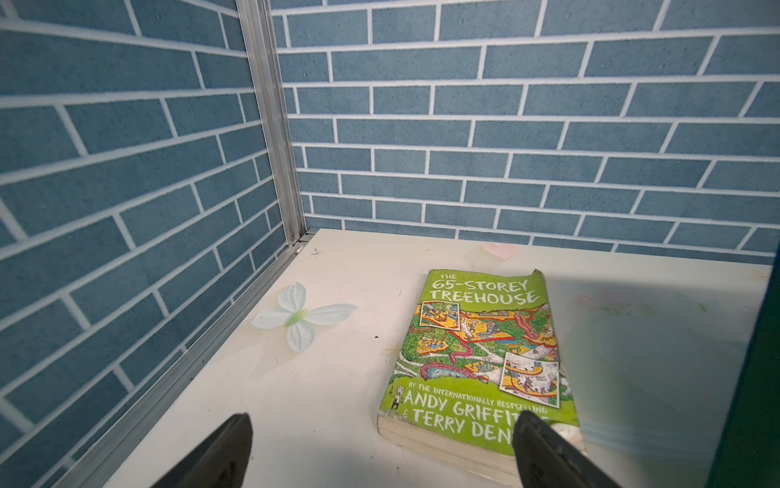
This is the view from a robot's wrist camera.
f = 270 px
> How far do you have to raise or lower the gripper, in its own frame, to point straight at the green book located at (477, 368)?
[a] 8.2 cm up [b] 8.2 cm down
[b] 8.2 cm down
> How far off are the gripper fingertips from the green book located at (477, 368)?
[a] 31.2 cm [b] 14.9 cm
[b] 14.9 cm
